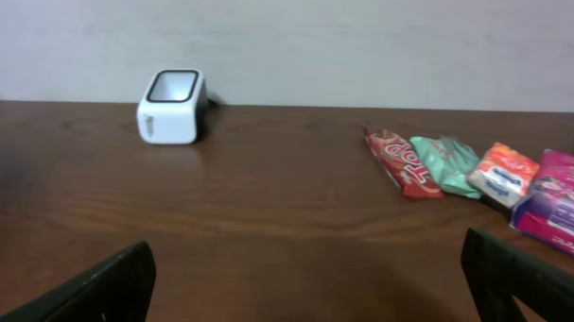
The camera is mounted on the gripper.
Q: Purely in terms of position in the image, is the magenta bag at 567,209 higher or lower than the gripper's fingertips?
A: higher
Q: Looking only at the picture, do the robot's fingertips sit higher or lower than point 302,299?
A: higher
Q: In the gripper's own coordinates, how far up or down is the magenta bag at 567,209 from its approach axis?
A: 10.0 cm down
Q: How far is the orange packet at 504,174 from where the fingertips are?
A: 32.6 cm
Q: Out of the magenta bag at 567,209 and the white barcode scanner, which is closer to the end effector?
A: the magenta bag
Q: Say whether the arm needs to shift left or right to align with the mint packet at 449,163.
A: right
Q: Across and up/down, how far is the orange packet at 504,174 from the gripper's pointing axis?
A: 22.2 cm to the right / 9.0 cm down
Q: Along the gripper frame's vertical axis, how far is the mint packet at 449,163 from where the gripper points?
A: 10.6 cm down
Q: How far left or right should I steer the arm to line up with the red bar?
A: 13.4 cm to the right
